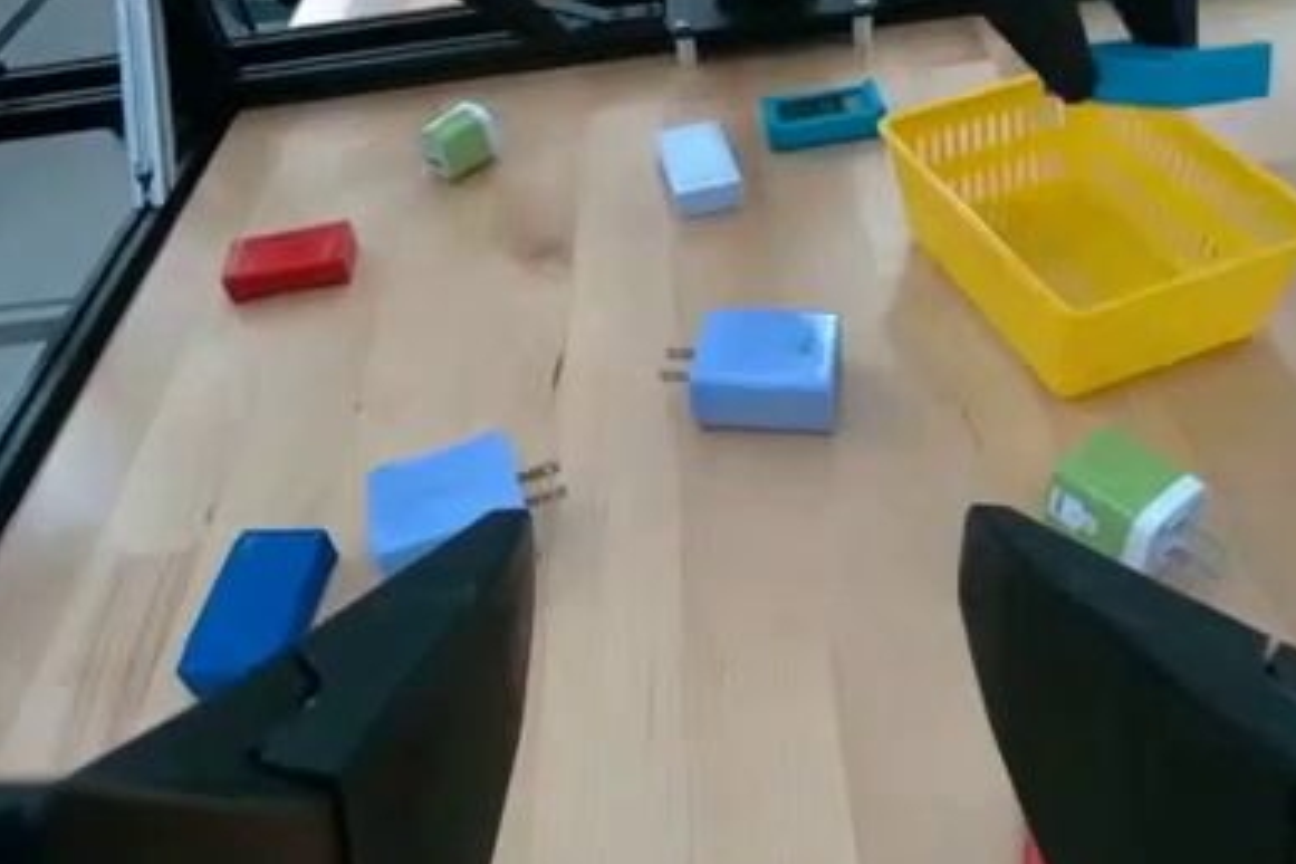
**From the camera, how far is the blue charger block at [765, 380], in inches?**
Roughly 16.2 inches.

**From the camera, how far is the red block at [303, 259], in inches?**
Roughly 21.1 inches.

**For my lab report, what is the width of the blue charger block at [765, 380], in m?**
0.056 metres

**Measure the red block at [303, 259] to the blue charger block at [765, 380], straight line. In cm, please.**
About 25.6 centimetres apart.

